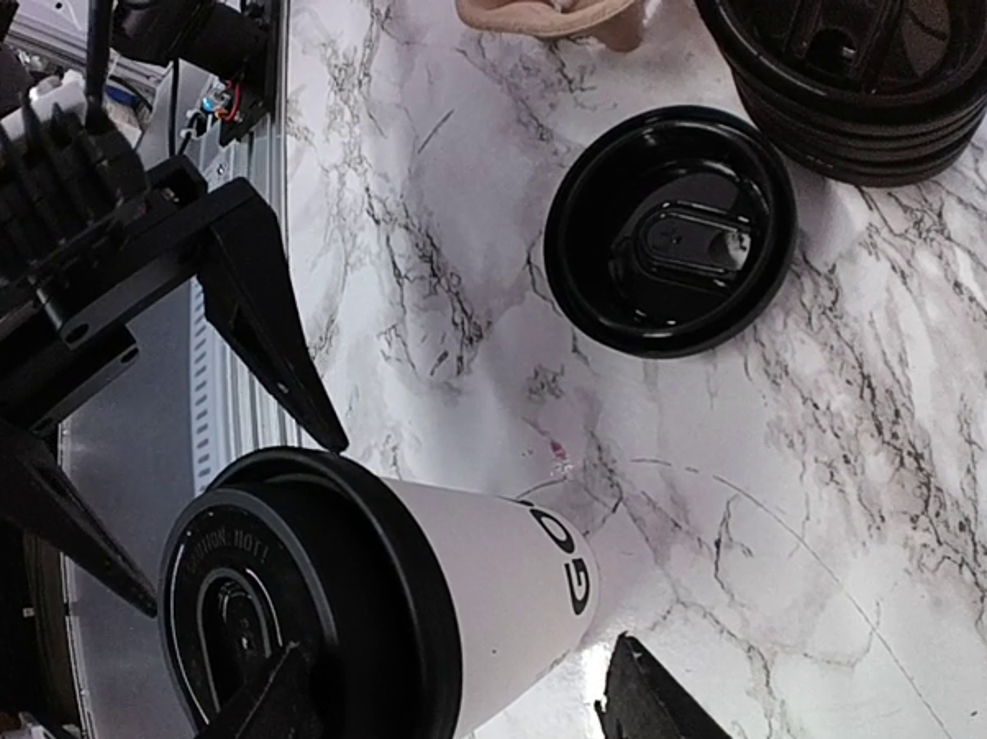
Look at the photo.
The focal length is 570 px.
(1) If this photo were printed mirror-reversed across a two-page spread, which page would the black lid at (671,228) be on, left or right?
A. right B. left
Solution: B
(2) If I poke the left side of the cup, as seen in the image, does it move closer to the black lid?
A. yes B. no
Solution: A
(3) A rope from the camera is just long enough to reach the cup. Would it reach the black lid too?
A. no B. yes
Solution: A
